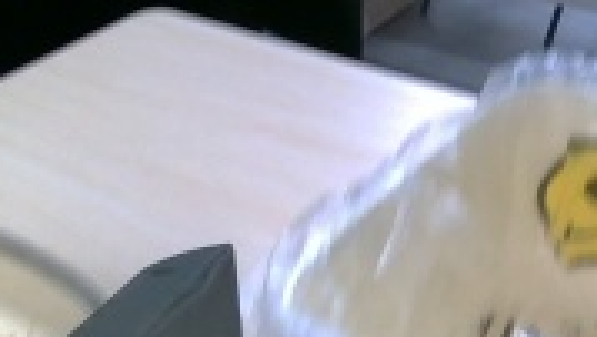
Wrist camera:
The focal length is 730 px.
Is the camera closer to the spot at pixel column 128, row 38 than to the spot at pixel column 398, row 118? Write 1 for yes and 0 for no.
0
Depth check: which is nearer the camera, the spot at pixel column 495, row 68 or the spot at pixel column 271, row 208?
spot at pixel column 271, row 208
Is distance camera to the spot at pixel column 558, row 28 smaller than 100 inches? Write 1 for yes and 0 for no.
1
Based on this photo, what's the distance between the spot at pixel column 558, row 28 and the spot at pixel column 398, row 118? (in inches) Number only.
67.6
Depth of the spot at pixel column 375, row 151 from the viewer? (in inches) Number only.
20.2
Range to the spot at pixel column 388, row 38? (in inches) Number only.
85.8
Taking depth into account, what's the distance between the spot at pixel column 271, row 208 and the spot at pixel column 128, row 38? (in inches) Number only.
11.5
